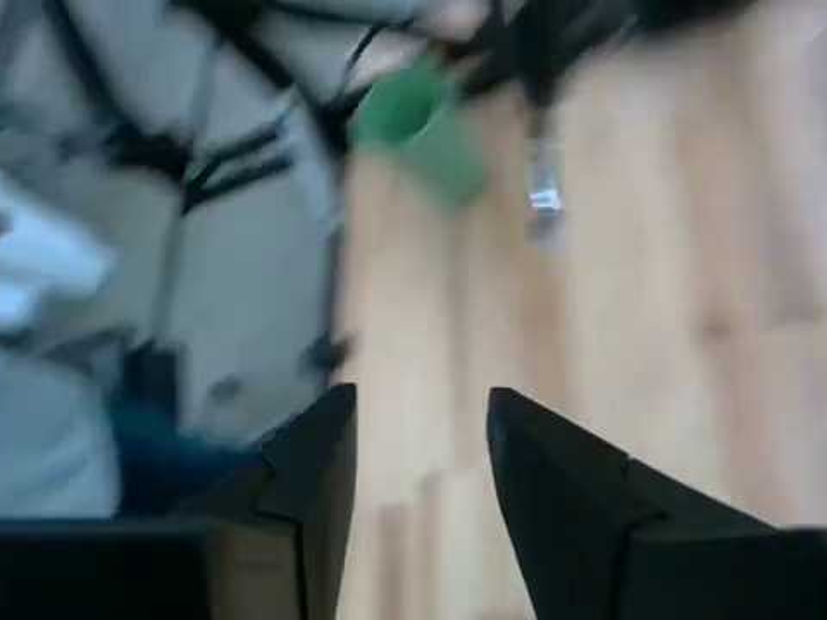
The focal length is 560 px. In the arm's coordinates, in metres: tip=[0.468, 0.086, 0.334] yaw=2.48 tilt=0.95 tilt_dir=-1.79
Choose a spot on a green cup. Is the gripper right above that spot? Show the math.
Green cup: at (443, 140)
Going straight down, the gripper lands at: (654, 539)
Error right in the image ≈ -0.085 m
Error up in the image ≈ 0.306 m
Image right, in the arm's axes = (cos(yaw), sin(yaw)) = (cos(2.48), sin(2.48)) = (-0.789, 0.614)
Image up, in the arm's axes = (-sin(yaw), cos(yaw)) = (-0.614, -0.789)
Move = error right · image right + error up · image up = -0.085 · (-0.789, 0.614) + 0.306 · (-0.614, -0.789) = (-0.121, -0.294) m
Goal = tip + move = (0.468, 0.086) + (-0.121, -0.294) = (0.347, -0.208) m
Distance to move = √((-0.121)² + (-0.294)²) = 0.318 m
Lined up (within 0.02 m)? 0.318 ≥ 0.02, so no
